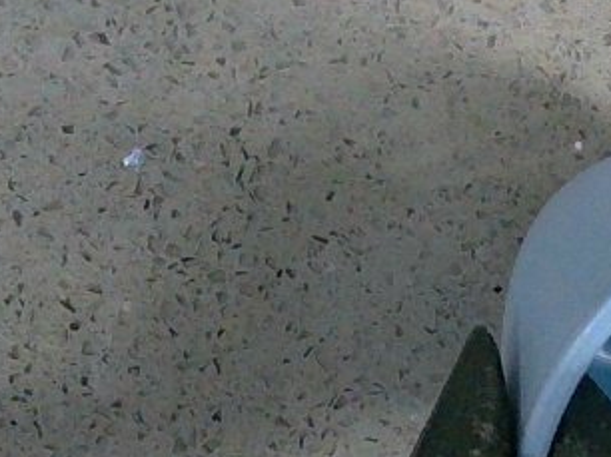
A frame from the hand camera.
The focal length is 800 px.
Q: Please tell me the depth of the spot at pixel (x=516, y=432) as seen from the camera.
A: roughly 7.9 cm
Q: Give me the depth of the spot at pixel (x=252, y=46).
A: roughly 17.1 cm
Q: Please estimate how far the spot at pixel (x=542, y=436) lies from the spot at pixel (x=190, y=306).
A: roughly 10.2 cm
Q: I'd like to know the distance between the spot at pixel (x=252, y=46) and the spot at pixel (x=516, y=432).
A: roughly 11.4 cm
